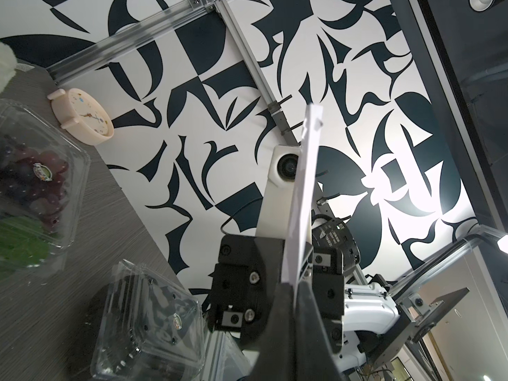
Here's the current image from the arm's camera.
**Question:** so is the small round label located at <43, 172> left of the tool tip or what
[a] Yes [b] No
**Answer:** a

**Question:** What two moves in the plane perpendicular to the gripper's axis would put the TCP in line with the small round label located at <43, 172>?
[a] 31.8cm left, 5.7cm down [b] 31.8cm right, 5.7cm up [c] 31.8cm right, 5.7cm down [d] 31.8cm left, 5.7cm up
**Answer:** a

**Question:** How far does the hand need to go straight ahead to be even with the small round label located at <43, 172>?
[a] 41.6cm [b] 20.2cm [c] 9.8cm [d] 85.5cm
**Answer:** b

